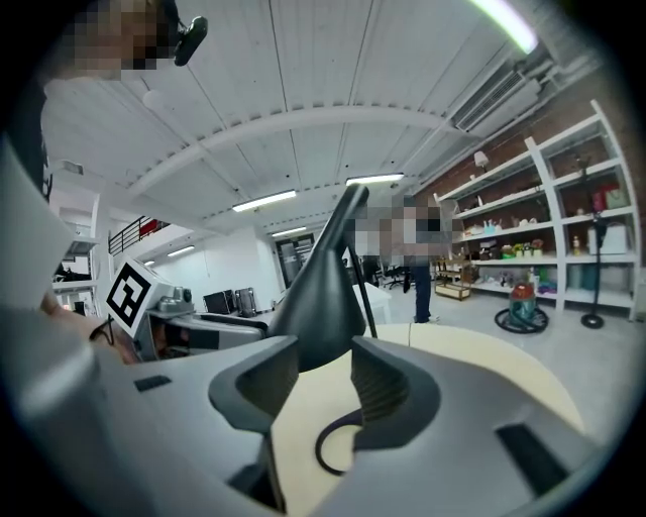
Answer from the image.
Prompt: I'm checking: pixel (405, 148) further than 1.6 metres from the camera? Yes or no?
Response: Yes

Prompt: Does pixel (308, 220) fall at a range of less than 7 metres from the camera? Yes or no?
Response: Yes

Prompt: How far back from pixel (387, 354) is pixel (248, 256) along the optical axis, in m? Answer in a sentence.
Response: The depth offset of pixel (248, 256) relative to pixel (387, 354) is 4.26 metres.

